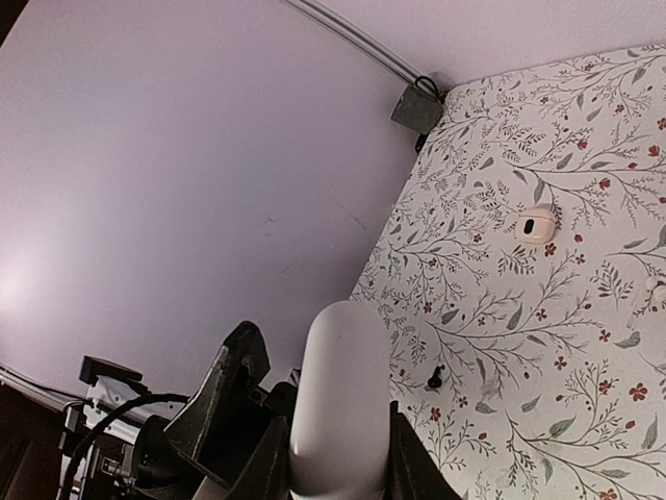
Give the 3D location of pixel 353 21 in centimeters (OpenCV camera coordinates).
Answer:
(4.0, -48.1, 64.8)

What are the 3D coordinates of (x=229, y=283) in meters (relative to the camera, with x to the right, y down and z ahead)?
(-0.216, 0.074, 0.708)

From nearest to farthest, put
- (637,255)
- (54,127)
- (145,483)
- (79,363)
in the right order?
(145,483) < (637,255) < (54,127) < (79,363)

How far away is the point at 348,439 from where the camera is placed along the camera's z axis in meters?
0.068

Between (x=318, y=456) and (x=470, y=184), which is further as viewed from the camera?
(x=470, y=184)

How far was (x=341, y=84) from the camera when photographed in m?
0.713

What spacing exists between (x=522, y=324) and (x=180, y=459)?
0.365 meters

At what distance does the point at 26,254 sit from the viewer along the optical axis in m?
0.535

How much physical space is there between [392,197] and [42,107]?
79.2 cm

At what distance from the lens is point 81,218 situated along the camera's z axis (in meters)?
0.573

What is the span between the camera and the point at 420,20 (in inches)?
21.61

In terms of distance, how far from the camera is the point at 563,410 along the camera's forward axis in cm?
27.2

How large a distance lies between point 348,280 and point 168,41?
64.7 cm

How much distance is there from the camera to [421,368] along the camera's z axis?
0.470m

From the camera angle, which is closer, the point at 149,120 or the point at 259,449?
the point at 259,449

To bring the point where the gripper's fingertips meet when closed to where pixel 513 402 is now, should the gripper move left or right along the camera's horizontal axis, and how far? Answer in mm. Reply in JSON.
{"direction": "right", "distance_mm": 193}

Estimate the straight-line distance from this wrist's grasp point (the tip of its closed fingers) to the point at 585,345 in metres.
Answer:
0.314

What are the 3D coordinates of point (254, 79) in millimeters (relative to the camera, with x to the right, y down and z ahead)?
(-161, -338, 648)

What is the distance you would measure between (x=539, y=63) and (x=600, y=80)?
0.150 metres

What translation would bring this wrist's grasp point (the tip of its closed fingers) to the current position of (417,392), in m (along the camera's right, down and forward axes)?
(0.114, 0.147, 0.362)

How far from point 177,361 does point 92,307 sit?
218 mm

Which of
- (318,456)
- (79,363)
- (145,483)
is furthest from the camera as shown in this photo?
(79,363)

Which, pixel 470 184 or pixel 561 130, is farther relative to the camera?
pixel 470 184

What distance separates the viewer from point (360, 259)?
0.803 m

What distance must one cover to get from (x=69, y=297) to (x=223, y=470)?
66.4 centimetres

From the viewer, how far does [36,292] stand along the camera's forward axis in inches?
21.84

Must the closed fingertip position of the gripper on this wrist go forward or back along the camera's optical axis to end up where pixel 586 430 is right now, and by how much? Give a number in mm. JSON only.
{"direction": "forward", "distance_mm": 148}
